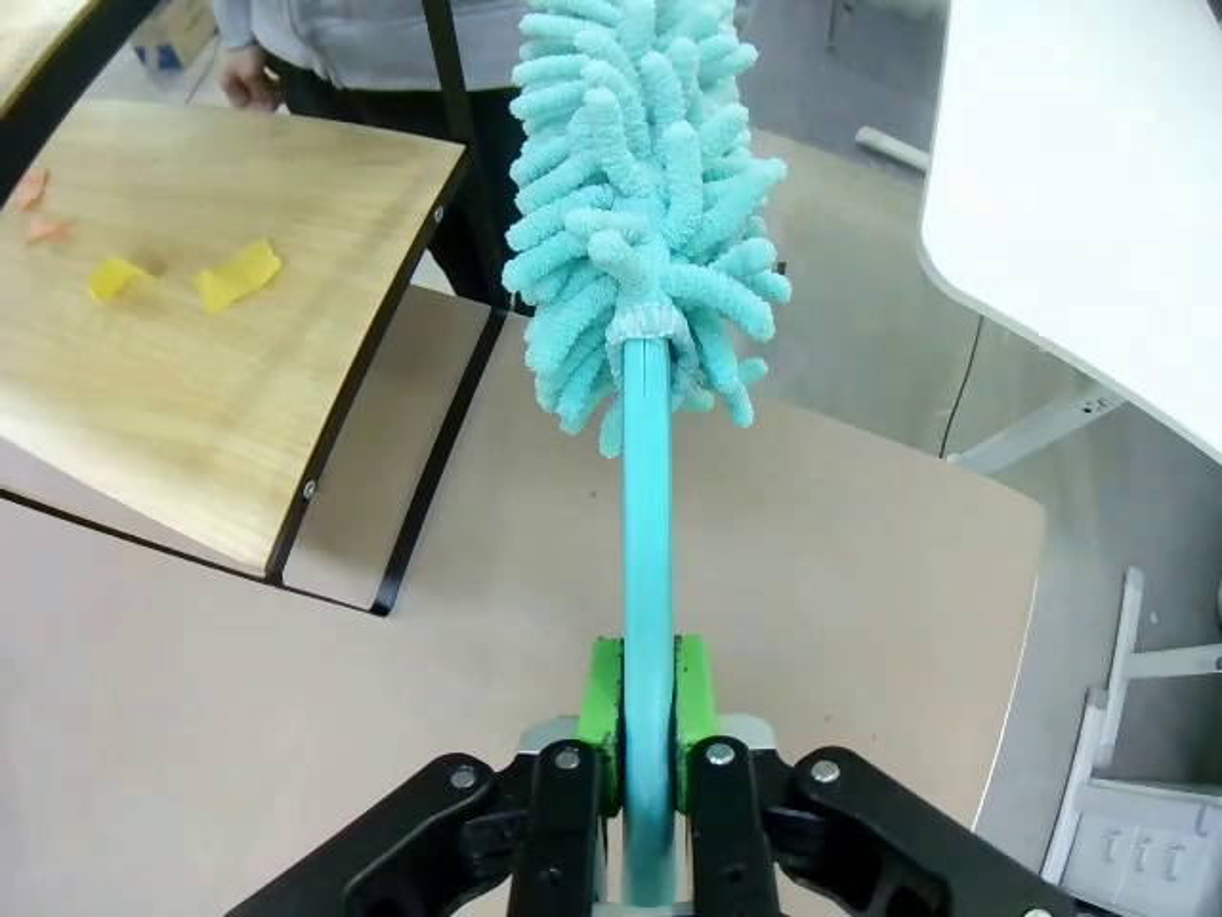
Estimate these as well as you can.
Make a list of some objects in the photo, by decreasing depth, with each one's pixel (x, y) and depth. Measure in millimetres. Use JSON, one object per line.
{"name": "cardboard box", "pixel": [174, 35], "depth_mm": 1473}
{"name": "white table", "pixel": [1074, 186], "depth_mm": 514}
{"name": "yellow paper scrap", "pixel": [256, 264], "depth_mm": 258}
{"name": "yellow paper scrap", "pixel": [113, 276], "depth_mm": 255}
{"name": "wooden shelf", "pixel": [113, 375], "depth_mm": 244}

